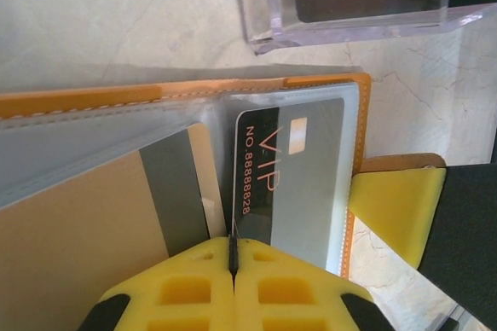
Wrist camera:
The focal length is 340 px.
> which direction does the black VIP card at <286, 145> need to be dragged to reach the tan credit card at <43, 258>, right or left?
left
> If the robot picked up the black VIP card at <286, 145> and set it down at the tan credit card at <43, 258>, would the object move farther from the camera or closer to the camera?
closer
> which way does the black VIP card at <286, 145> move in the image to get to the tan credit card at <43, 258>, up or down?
down
